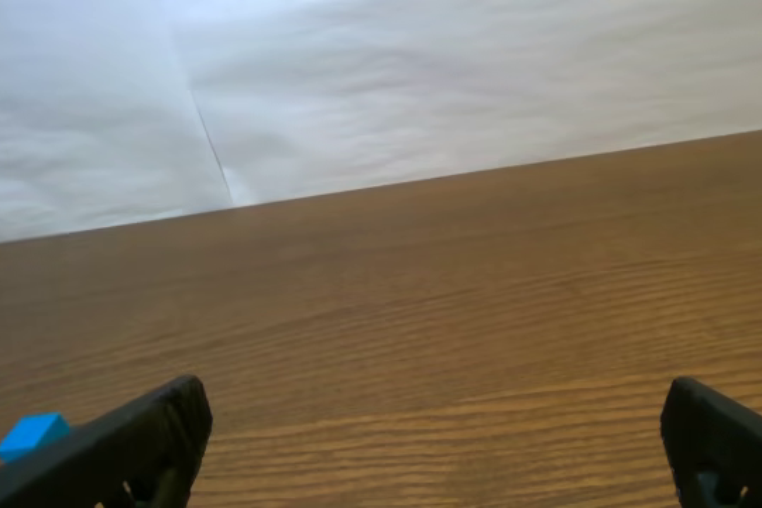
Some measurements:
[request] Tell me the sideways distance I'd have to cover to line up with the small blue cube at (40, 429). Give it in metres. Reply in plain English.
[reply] The off-center distance of the small blue cube at (40, 429) from the gripper centerline is 0.261 m to the left.
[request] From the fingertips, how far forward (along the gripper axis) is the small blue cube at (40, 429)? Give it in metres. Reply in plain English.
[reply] The approach-axis offset between the TCP and the small blue cube at (40, 429) is 0.136 m.
